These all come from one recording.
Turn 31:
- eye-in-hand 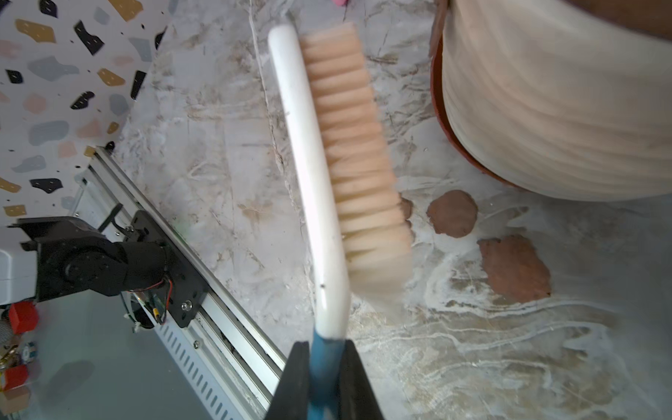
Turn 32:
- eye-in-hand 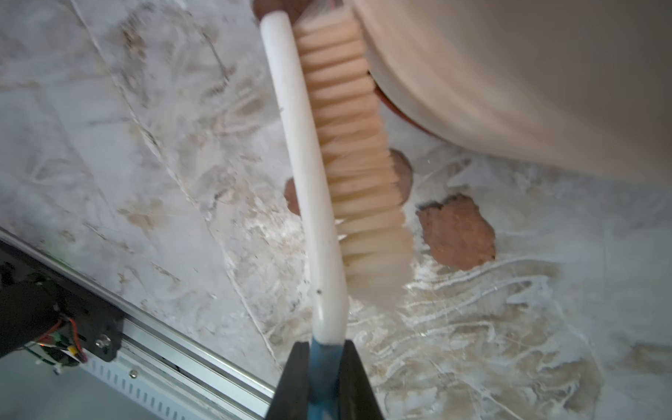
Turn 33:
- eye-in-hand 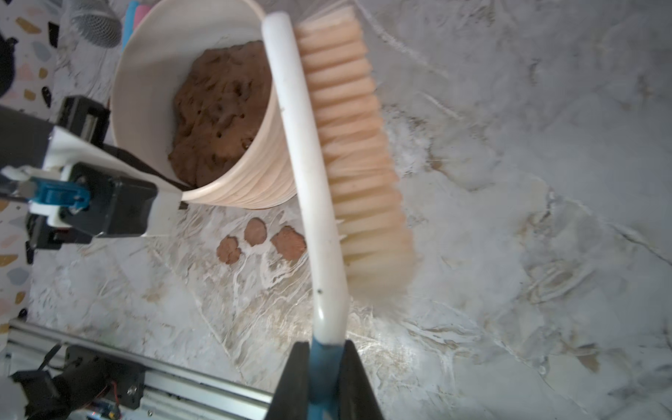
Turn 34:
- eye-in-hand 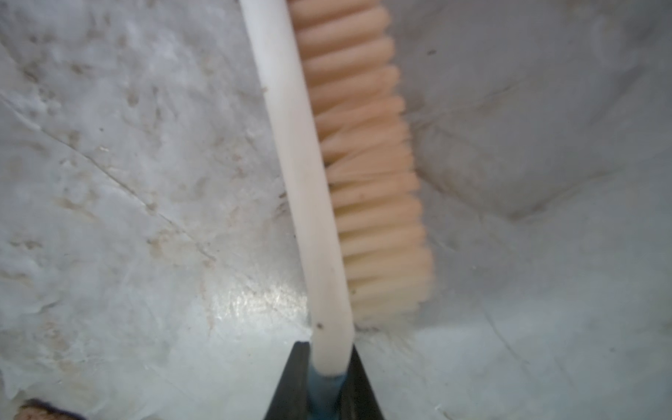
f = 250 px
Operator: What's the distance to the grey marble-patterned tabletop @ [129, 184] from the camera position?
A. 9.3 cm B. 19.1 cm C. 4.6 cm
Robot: A
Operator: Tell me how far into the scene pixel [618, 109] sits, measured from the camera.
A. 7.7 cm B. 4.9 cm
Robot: A
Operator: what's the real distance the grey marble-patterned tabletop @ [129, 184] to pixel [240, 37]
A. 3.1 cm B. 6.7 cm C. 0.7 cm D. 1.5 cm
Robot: B
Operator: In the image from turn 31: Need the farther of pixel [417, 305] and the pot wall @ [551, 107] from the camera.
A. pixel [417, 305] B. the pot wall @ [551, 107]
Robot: A
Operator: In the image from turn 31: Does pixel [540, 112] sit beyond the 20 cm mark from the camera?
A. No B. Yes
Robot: A
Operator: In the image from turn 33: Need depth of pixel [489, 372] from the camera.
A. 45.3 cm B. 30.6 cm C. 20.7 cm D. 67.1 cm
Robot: B
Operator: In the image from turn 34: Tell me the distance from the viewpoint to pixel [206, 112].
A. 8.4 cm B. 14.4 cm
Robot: A
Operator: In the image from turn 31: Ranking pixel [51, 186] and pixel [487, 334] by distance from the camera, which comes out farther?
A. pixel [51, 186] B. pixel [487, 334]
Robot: A
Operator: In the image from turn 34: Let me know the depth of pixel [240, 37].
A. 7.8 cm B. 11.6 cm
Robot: A
